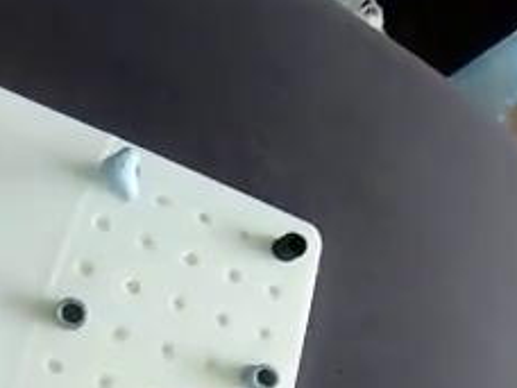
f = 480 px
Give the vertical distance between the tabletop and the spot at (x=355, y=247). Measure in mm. 0 mm
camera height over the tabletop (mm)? 193 mm
